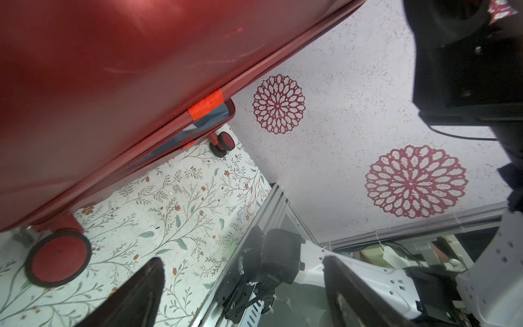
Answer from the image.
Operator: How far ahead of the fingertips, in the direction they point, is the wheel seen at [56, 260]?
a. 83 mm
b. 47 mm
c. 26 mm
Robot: a. 83 mm
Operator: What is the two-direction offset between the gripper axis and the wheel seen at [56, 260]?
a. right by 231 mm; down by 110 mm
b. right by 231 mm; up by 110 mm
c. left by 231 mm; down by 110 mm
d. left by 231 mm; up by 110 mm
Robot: c. left by 231 mm; down by 110 mm
